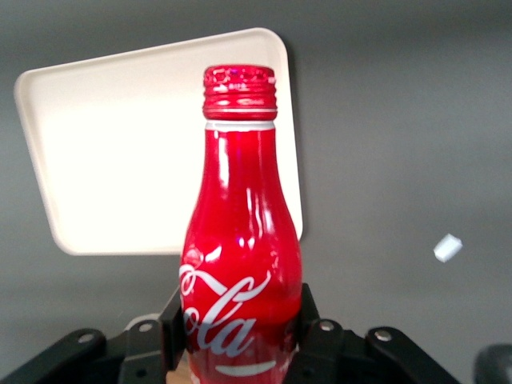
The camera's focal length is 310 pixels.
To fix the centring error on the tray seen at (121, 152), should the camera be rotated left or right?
left
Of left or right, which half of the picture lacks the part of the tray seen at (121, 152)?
right
